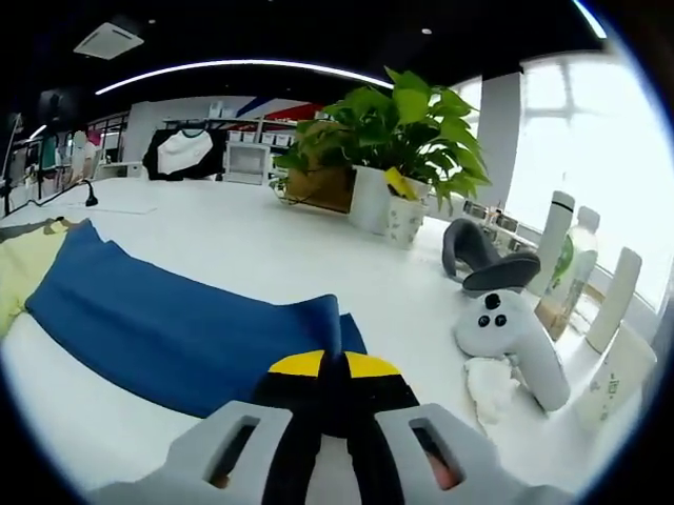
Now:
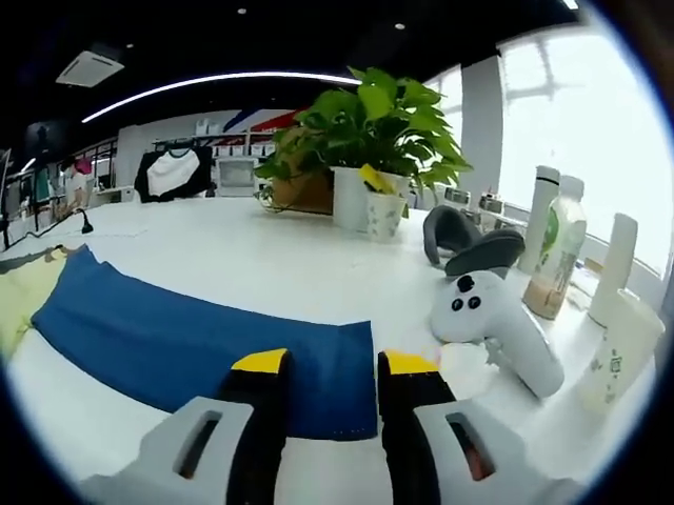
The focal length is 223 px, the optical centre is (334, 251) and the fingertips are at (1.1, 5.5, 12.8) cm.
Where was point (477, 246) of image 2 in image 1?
[499, 265]
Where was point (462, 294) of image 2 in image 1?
[489, 311]
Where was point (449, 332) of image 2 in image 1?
[475, 347]
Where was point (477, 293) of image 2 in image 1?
[503, 311]
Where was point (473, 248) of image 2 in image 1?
[495, 266]
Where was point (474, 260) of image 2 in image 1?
[494, 277]
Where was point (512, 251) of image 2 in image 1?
[530, 274]
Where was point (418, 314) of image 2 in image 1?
[443, 325]
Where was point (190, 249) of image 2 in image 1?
[204, 235]
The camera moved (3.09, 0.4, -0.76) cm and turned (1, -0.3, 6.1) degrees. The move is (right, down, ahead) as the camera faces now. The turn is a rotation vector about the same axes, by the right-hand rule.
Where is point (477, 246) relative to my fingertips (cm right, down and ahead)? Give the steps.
Match in image 1: (499, 265)
Lens distortion: too large to triangulate
Estimated depth ≈ 20.1 cm
Right of the camera ≈ 15.1 cm
Down from the camera ≈ -0.5 cm
From the fingertips = (right, down, depth) - fingertips = (15.1, -0.5, 20.1) - (1.1, 5.5, 12.8) = (14.0, -6.0, 7.3) cm
Between the fingers? no
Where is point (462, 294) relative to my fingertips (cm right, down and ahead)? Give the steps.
Match in image 1: (489, 311)
Lens distortion: too large to triangulate
Estimated depth ≈ 14.8 cm
Right of the camera ≈ 9.8 cm
Down from the camera ≈ 3.3 cm
From the fingertips = (right, down, depth) - fingertips = (9.8, 3.3, 14.8) - (1.1, 5.5, 12.8) = (8.7, -2.2, 2.0) cm
Between the fingers? no
